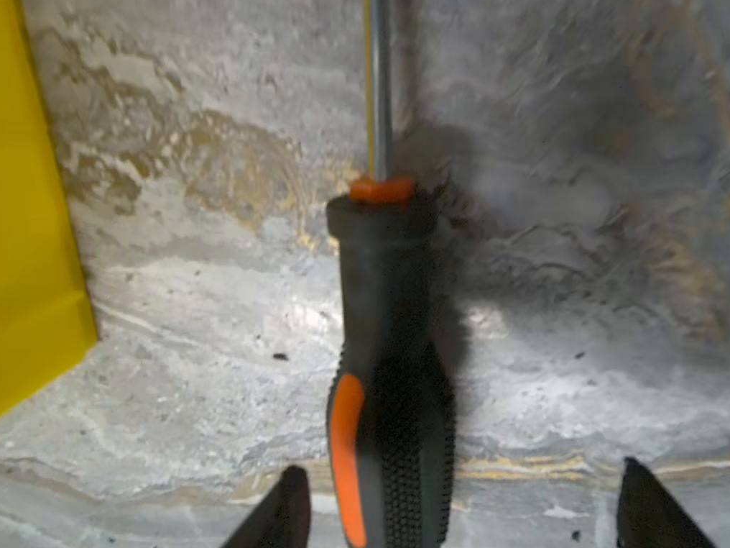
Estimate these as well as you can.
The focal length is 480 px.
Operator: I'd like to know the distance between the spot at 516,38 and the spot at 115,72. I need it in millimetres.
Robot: 102 mm
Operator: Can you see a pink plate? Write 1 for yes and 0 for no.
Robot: 0
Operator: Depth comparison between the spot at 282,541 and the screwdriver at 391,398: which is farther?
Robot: the screwdriver at 391,398
